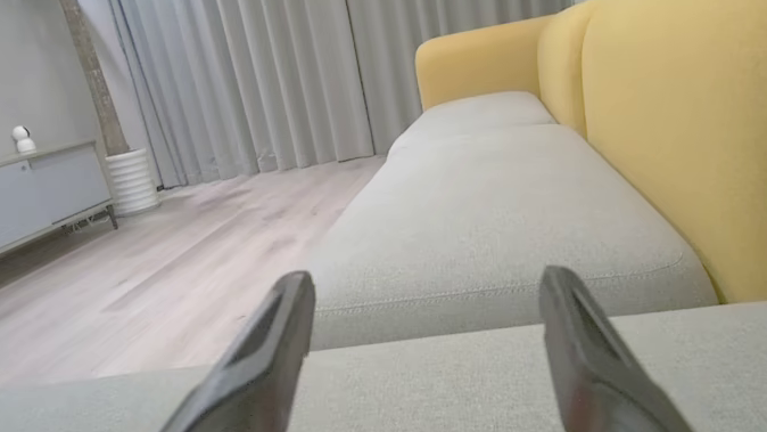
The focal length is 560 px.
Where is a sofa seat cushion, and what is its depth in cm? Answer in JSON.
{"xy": [496, 204], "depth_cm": 87.3}
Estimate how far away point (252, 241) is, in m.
2.353
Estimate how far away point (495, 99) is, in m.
2.469
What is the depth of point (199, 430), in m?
0.074
